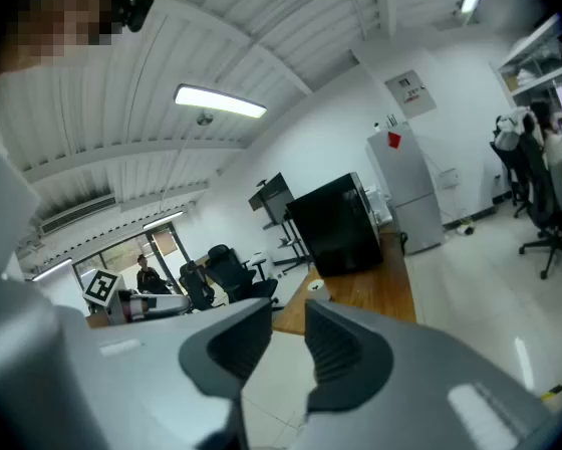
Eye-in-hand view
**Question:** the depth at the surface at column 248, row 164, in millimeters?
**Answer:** About 3070 millimeters.

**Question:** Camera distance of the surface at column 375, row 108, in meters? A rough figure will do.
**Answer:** Approximately 1.53 meters.

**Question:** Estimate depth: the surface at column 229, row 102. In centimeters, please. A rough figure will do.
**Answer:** Around 133 centimeters.

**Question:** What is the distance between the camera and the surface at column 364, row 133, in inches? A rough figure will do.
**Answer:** Estimated at 69 inches.

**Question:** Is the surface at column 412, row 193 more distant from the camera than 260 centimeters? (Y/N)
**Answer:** N

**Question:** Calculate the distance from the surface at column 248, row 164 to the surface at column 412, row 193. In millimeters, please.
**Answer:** It comes to 2923 millimeters.

